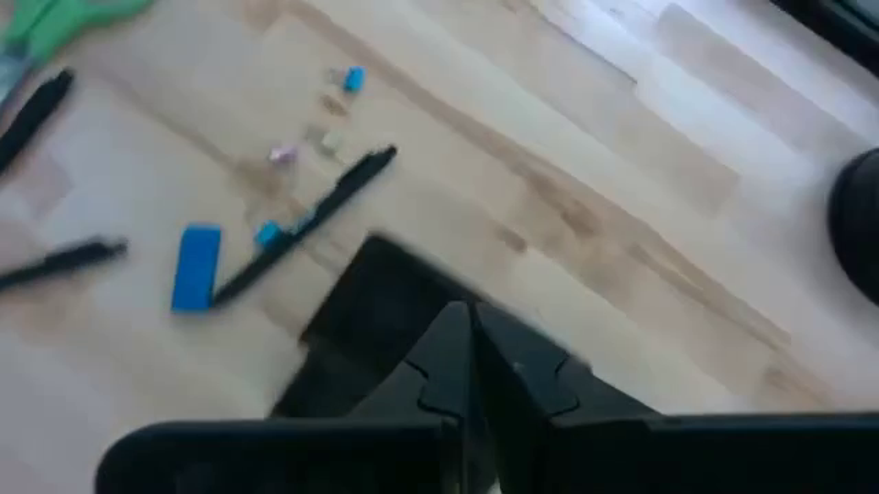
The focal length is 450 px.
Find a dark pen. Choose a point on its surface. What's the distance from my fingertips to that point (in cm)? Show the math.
Where the fingertips would meet: pixel (479, 321), depth ≈ 10.9 cm
Dark pen: pixel (374, 162), depth ≈ 27.7 cm
Forward = object depth - fingertip depth = 27.7 - 10.9 = 16.8 cm
Right of the fingertips ≈ -4.9 cm
Down from the fingertips ≈ -6.9 cm
Total distance = sqrt(forward^2 + right^2 + down^2) = sqrt(16.8^2 + (-4.9)^2 + (-6.9)^2) = 18.8 cm
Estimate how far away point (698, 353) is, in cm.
28.4
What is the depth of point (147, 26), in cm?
28.7
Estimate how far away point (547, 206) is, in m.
0.292
